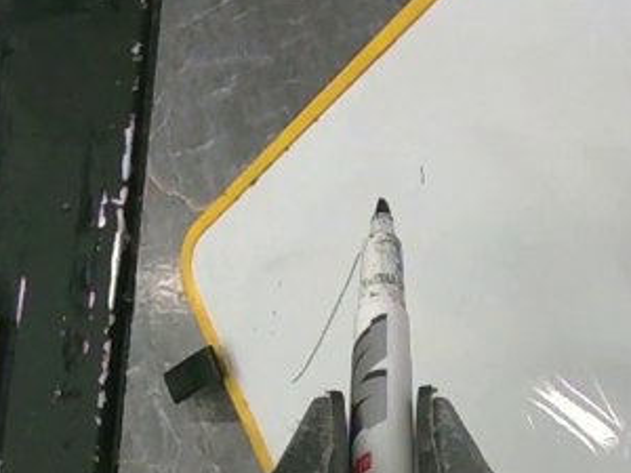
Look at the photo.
Query: Not the pixel distance, the real one: how far is the spot at pixel (24, 40) from the white marker located at (377, 354)?
[1] 7 centimeters [2] 32 centimeters [3] 15 centimeters
Result: 2
Query: Not the pixel distance, the real one: how far is the spot at pixel (324, 425) from the spot at pixel (385, 190)?
[1] 17 centimeters [2] 11 centimeters
Result: 1
Query: Not the pixel distance, the real one: how far is the spot at pixel (589, 131) from the spot at pixel (285, 303)?
[1] 80 centimeters [2] 13 centimeters [3] 44 centimeters [4] 24 centimeters
Result: 2
